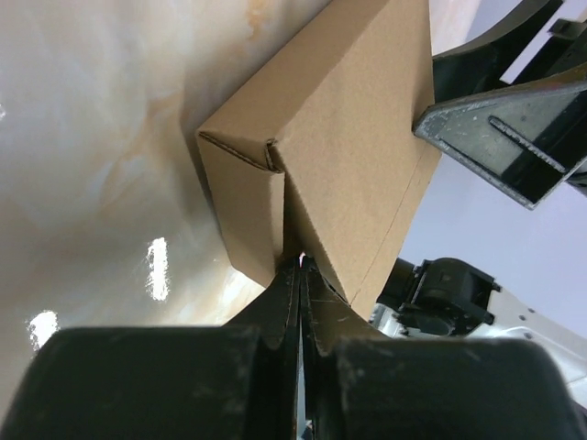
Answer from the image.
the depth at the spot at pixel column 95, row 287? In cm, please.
It's roughly 9.9 cm from the lens.
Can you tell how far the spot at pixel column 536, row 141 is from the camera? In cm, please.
17.6 cm.
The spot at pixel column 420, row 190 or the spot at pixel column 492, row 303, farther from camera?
The spot at pixel column 492, row 303, it's more distant.
